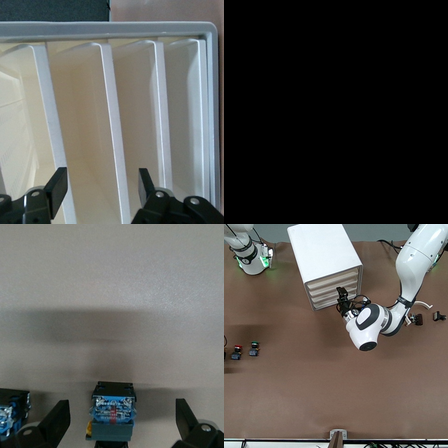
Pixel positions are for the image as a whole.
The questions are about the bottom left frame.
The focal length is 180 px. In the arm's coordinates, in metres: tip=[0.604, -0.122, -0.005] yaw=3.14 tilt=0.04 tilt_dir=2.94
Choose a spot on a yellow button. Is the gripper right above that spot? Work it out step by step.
Yellow button: pixel (89, 429)
Going straight down, the gripper lands at: (122, 402)
Error right in the image: about -0.028 m
Error up in the image: about -0.015 m
Image right, in the arm's axes = (cos(yaw), sin(yaw)) = (cos(3.14), sin(3.14)) = (-1.000, 0.002)
Image up, in the arm's axes = (-sin(yaw), cos(yaw)) = (-0.002, -1.000)
Move = error right * image right + error up * image up = -0.028 * (-1.000, 0.002) + (-0.015) * (-0.002, -1.000) = (0.028, 0.015) m
Target = tip + move = (0.604, -0.122) + (0.028, 0.015) = (0.632, -0.107) m
Length of the move = sqrt(0.028^2 + 0.015^2) = 0.032 m
Lined up (within 0.02 m)? 0.032 >= 0.02, so no
